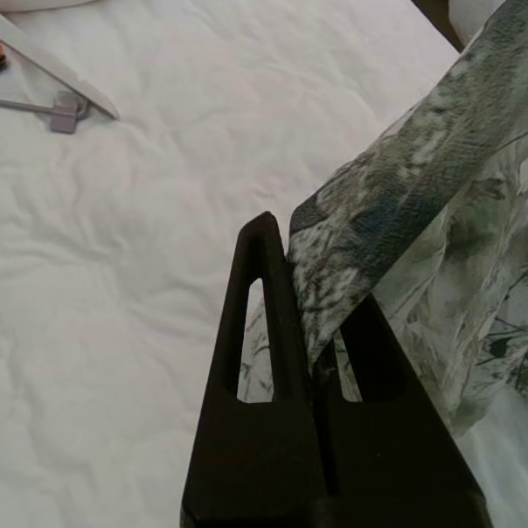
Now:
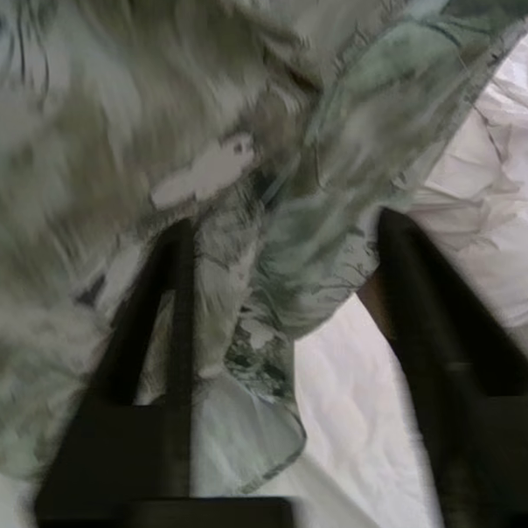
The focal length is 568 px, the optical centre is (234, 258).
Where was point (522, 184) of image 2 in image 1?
out of view
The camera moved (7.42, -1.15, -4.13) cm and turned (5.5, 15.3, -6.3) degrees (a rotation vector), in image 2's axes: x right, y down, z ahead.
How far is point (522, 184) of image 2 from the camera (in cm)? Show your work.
In image 1: out of view, so can't triangulate
Estimated depth ≈ 101.7 cm
